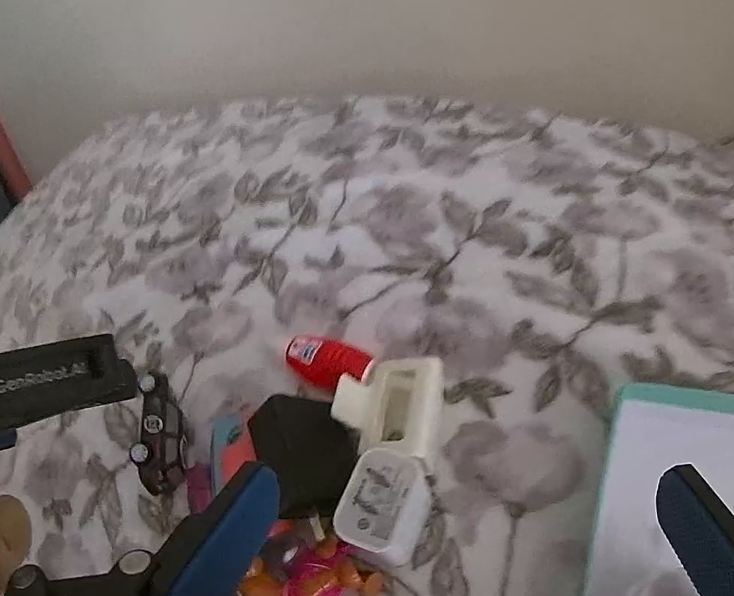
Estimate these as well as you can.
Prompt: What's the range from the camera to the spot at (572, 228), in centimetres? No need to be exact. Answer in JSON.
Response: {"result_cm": 29}

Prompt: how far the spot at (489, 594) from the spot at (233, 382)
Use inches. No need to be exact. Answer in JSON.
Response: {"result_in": 7}

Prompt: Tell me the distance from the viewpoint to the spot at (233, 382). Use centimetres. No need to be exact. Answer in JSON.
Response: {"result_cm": 27}

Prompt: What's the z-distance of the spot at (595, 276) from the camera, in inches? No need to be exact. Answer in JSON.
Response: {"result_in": 10}

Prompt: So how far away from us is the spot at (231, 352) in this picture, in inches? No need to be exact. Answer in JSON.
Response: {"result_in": 11}

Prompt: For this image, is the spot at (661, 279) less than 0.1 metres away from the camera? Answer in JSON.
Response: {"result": false}

